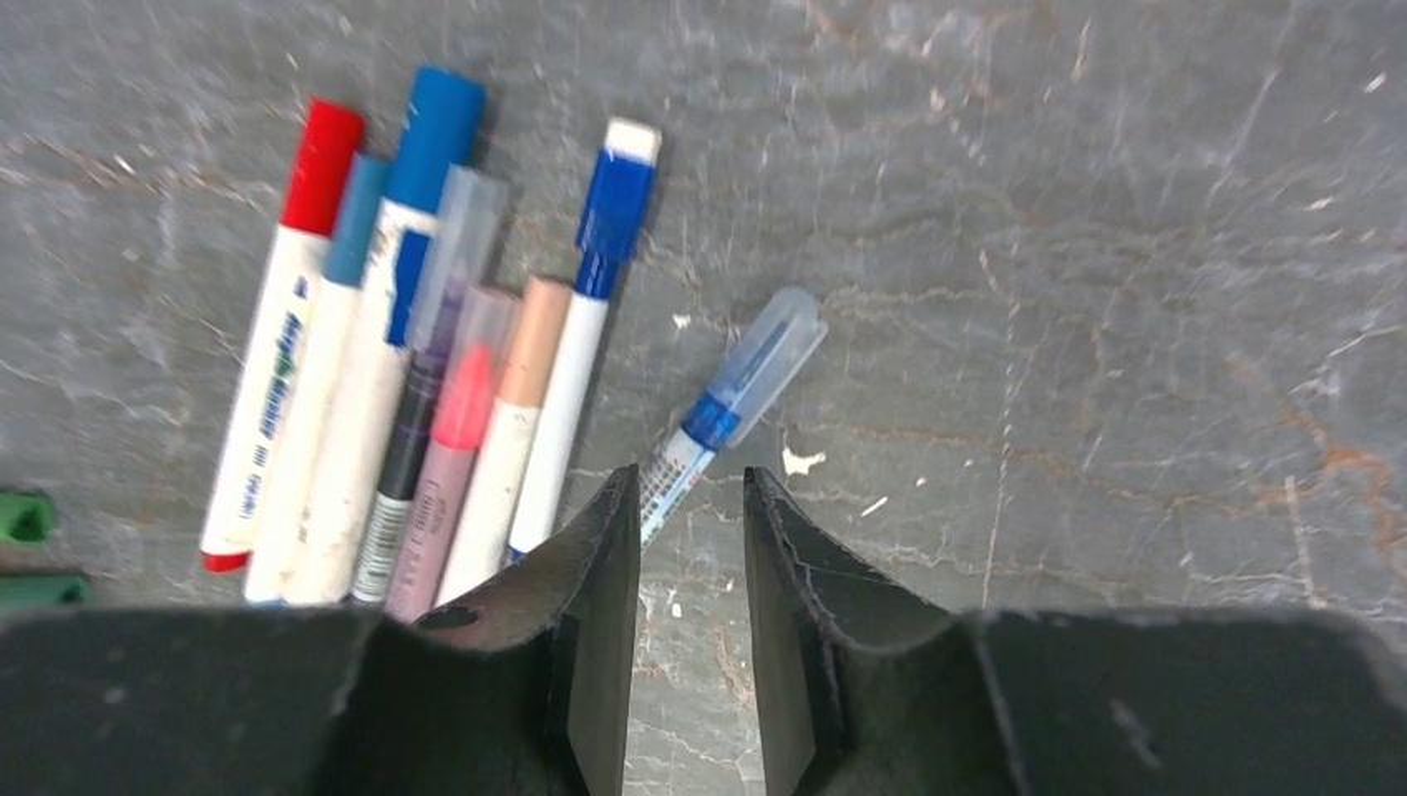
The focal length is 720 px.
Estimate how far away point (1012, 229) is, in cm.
17.0
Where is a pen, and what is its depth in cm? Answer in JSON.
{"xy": [334, 128], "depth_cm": 16.4}
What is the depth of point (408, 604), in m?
0.183
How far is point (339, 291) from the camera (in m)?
0.169
